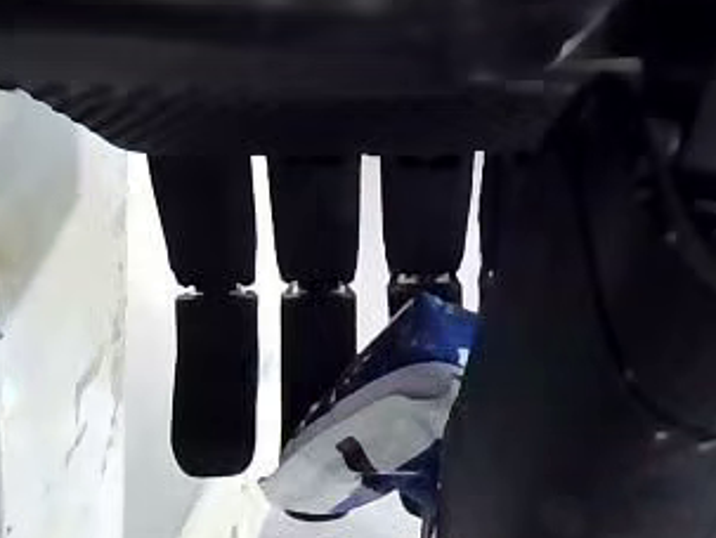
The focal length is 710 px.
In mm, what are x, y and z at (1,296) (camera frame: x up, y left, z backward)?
(-7, 84, -180)

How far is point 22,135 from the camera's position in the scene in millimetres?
180

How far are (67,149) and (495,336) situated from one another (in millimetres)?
161

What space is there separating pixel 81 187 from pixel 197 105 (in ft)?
0.47

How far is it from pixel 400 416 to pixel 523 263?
2.01 inches

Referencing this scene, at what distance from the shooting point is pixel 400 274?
0.15 m

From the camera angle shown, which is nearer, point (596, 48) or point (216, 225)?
point (596, 48)

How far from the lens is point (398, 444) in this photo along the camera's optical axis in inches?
4.26

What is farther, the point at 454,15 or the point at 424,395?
the point at 424,395

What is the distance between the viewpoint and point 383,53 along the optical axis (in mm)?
52

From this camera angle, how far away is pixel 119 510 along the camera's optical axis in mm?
277

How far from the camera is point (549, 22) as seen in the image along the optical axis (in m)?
0.05

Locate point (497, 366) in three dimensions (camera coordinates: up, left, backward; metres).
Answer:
(-0.009, -0.013, -0.065)

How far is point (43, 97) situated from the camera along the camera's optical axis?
70 mm

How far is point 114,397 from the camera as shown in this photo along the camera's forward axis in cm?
25.7

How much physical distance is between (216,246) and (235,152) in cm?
5.7

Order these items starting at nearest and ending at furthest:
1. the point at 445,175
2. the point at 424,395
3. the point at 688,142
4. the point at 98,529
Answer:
the point at 688,142
the point at 424,395
the point at 445,175
the point at 98,529

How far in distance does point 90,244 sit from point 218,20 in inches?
7.14

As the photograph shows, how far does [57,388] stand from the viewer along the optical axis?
0.21m

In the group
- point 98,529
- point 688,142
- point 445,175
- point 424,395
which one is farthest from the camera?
point 98,529

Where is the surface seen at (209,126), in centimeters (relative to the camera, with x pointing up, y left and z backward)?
(1.5, 1.6, -8.3)

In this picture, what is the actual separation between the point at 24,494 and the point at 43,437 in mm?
16

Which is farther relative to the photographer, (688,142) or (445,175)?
(445,175)
